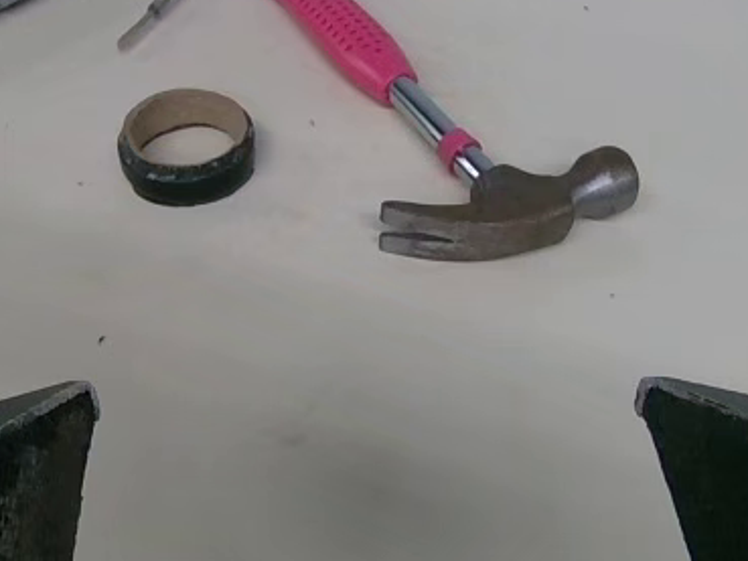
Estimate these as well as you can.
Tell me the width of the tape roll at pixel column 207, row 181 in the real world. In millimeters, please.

40 millimeters

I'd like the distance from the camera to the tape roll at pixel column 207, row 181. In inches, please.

9.1 inches

